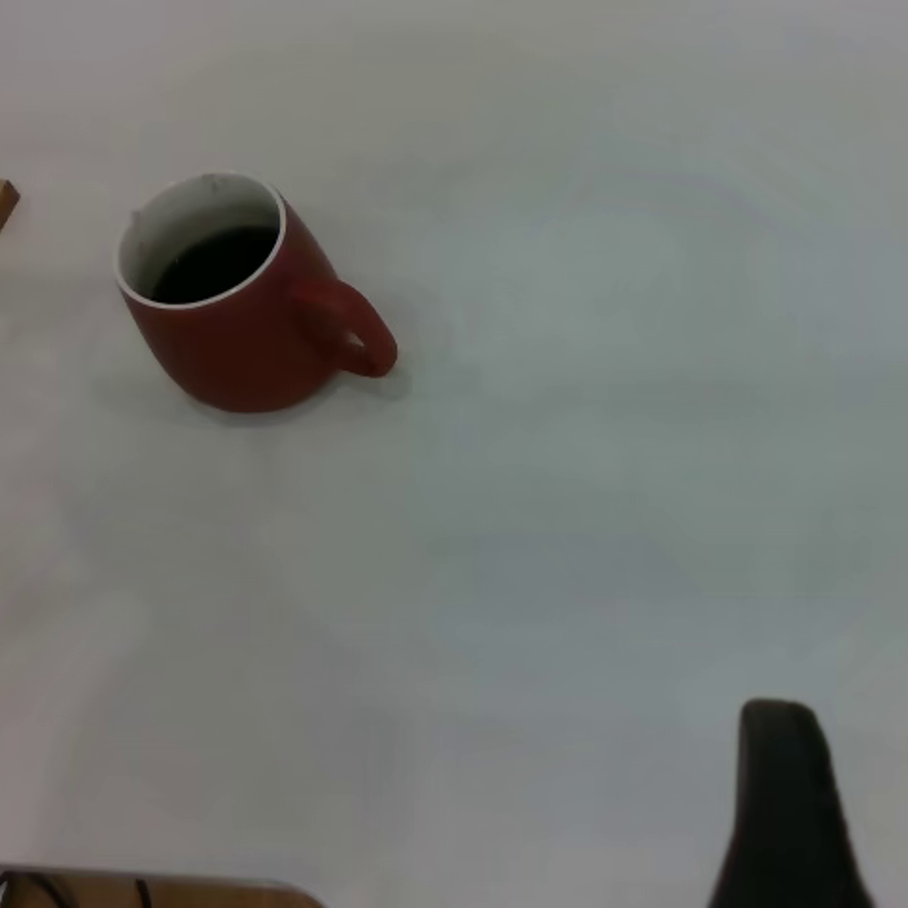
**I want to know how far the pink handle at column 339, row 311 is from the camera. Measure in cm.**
The camera is 51.6 cm from the pink handle at column 339, row 311.

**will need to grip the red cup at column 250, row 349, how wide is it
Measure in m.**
Best guess: 0.113 m.

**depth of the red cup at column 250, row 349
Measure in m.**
About 0.522 m.

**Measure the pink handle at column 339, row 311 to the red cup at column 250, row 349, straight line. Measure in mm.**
Just about 45 mm.

